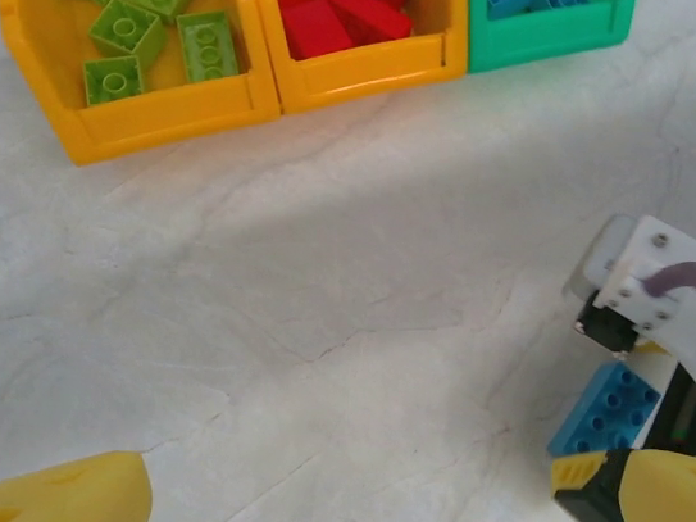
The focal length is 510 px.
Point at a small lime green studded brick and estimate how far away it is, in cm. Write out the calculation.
Location: (116, 77)
Edge pixels: (85, 84), (141, 75)
Span in pixels = √((141 - 85)² + (84 - 75)²) = 57 px
Real span ≈ 3.2 cm
Depth = focal length × real span / span in pixels = 510 × 3.2 / 57 = 28.6 cm
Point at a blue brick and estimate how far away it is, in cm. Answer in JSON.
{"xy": [617, 402], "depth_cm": 27.9}
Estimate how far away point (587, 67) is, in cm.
36.7
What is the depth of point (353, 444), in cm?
27.9
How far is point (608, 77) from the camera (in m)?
0.367
